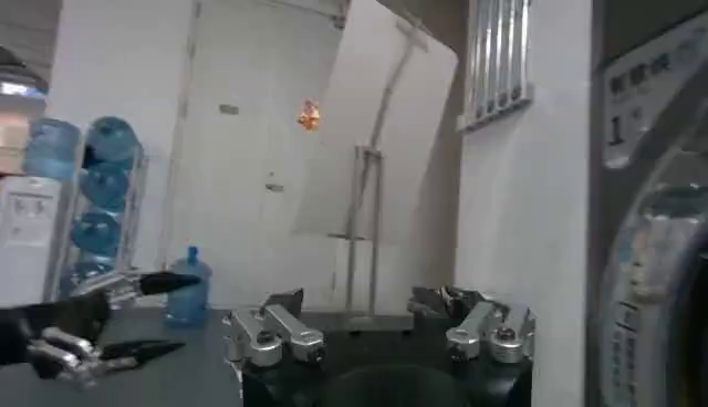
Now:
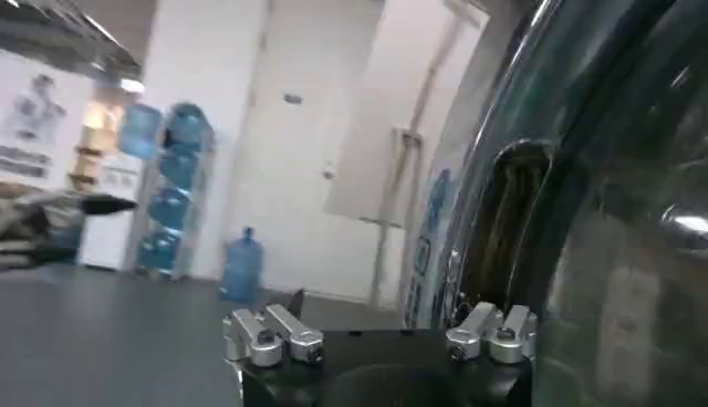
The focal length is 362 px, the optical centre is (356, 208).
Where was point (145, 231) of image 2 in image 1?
[68, 261]
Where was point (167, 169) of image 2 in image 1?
[91, 191]
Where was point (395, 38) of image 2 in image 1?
[354, 60]
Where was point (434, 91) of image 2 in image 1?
[390, 109]
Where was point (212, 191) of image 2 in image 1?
[146, 211]
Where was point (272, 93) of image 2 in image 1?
[205, 103]
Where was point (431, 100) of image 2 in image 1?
[388, 117]
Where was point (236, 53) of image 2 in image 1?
[162, 62]
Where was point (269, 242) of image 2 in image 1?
[214, 262]
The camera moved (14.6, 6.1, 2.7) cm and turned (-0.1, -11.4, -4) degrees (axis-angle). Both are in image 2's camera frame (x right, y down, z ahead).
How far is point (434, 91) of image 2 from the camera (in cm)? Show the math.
Same point in image 1: (390, 109)
Lens distortion: small
Without the rotation = (390, 109) rotated by (0.1, 11.4, 4) degrees = (472, 109)
Shift in x = 472 − 434 = 38 px
Pixels from centre = 472 − 356 = 116 px
Depth = (focal length × move right − pixels from centre × move ahead) ÷ shift = (362 × 14.6 − 116 × 2.7) ÷ 38 = (5285.2 − 313.2) ÷ 38 = 4972 ÷ 38 = 130.8 cm
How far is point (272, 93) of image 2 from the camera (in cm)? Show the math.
Same point in image 1: (205, 103)
Lens distortion: small
Without the rotation = (205, 103) rotated by (0.1, 11.4, 4) degrees = (291, 101)
Shift in x = 291 − 272 = 19 px
Pixels from centre = 291 − 356 = -65 px
Depth = (focal length × move right − pixels from centre × move ahead) ÷ shift = (362 × 14.6 − (-65) × 2.7) ÷ 19 = (5285.2 − (-175.5)) ÷ 19 = 5460.7 ÷ 19 = 287.4 cm
